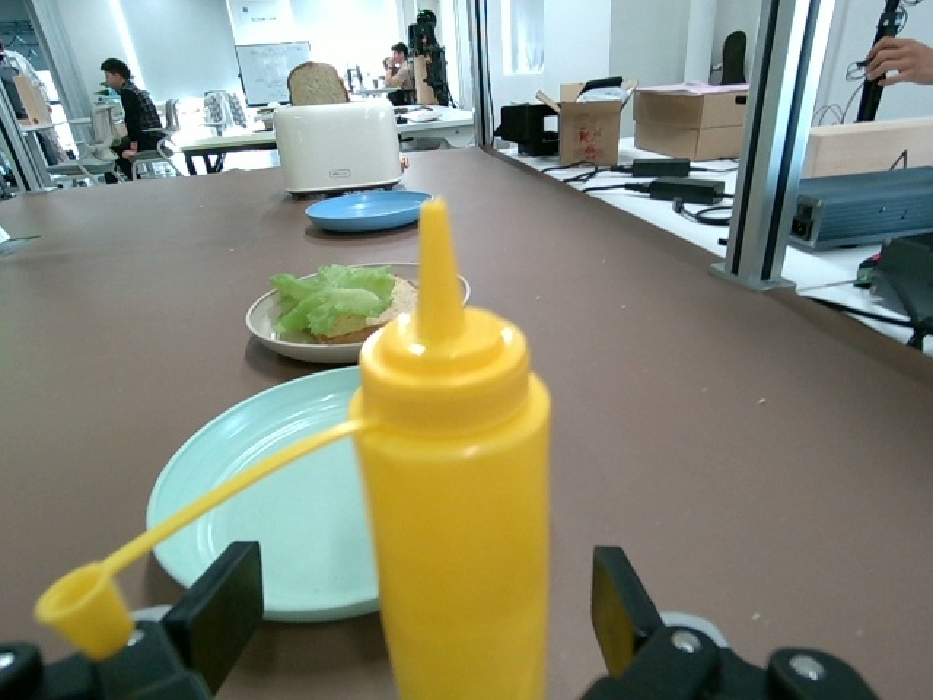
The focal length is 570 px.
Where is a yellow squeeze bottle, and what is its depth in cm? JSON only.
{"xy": [452, 401], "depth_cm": 11.3}
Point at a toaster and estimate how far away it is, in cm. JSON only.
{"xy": [336, 146], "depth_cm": 105.1}
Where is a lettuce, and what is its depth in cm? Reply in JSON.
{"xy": [341, 290], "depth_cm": 43.3}
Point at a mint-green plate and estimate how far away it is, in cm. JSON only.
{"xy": [306, 511], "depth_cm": 29.2}
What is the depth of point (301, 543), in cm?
27.1
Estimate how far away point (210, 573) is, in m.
0.130
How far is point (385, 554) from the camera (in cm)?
13.3
